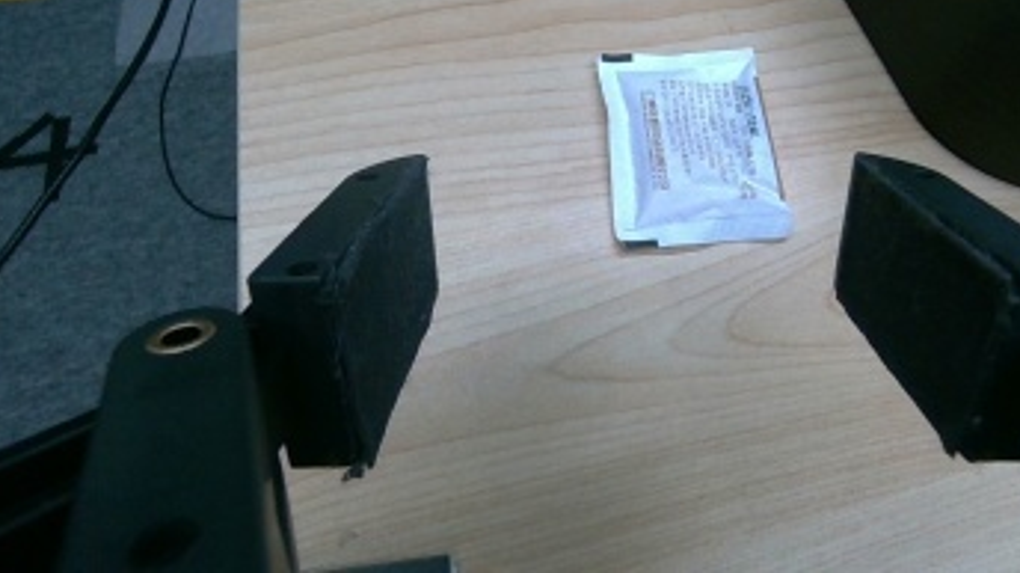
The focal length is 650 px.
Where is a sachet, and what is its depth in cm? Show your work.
Pixel: (695, 143)
Edges: (608, 156), (770, 139)
Size in the image = sqrt((770 - 608)**2 + (156 - 139)**2) = 163 px
Real size ~ 4.7 cm
Distance = focal length * real size / size in the image = 650 * 4.7 / 163 = 18.7 cm
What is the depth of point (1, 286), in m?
0.807
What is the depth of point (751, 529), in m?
0.142
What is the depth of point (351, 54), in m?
0.200
